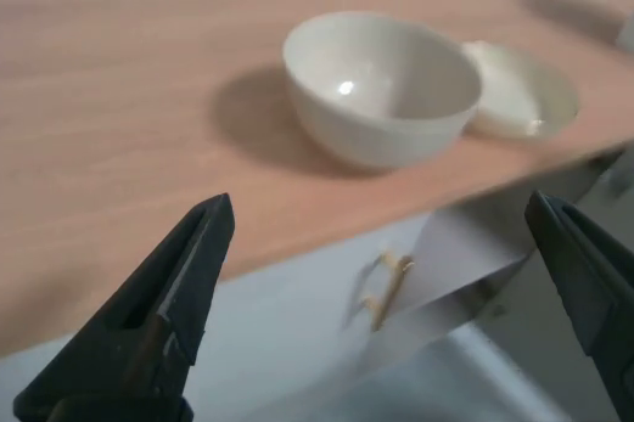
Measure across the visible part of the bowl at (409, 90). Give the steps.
Actual span ~ 15.0 cm
Endpoints: (290, 90), (481, 90)
Apparent span = 481 - 290 = 191 px
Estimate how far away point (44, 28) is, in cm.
39.5
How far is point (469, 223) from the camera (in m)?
0.810
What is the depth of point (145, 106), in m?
0.328
